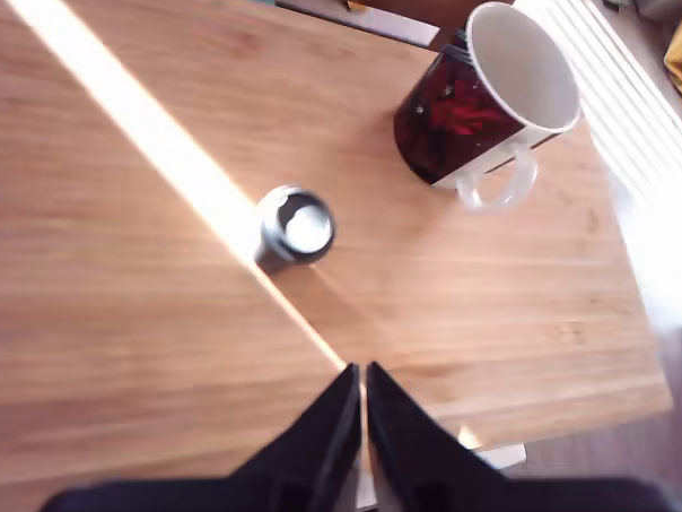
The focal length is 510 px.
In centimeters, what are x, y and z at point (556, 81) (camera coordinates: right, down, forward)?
(13.2, -10.7, 31.6)

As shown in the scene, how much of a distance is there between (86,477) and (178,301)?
8.0 cm

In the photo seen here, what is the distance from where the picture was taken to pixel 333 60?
1.123 feet

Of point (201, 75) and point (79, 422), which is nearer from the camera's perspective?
point (79, 422)

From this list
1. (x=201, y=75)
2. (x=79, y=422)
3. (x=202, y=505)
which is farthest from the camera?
(x=201, y=75)

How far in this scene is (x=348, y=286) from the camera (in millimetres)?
286

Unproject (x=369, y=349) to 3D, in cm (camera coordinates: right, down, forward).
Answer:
(1.6, 5.1, 27.8)

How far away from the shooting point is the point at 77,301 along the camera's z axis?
221mm

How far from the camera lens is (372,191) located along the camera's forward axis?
31.9 centimetres

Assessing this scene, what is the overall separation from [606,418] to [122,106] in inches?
13.83

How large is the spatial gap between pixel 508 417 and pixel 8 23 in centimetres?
34.2

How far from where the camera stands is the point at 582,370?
13.69 inches

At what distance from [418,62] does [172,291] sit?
25.4cm

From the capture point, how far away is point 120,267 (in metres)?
0.234

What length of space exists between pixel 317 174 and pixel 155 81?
10.1 centimetres

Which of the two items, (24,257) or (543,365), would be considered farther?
(543,365)

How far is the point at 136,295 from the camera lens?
234 millimetres

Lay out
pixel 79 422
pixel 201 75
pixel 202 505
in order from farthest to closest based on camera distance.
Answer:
pixel 201 75 > pixel 79 422 > pixel 202 505

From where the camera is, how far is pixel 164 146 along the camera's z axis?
26.5 centimetres

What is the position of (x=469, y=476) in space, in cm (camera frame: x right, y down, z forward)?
(1.9, 3.4, 7.8)

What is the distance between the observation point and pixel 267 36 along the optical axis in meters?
0.323

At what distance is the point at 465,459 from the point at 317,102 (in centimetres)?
27.6
